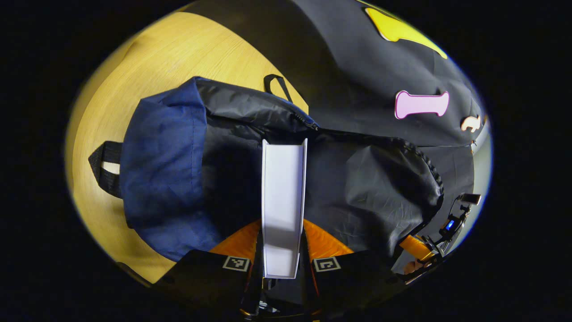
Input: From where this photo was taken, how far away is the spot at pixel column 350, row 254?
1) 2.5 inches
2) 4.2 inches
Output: 1) 2.5 inches
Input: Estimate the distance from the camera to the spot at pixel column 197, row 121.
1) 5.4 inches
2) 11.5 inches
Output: 1) 5.4 inches
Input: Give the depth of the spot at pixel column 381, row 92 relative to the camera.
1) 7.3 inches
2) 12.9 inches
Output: 2) 12.9 inches
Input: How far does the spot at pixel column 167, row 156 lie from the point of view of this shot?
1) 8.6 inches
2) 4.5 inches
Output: 2) 4.5 inches
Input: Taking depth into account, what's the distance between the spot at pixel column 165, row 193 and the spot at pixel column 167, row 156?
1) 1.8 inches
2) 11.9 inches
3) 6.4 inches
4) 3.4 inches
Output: 1) 1.8 inches
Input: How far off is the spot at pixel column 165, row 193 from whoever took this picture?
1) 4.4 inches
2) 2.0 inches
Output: 1) 4.4 inches
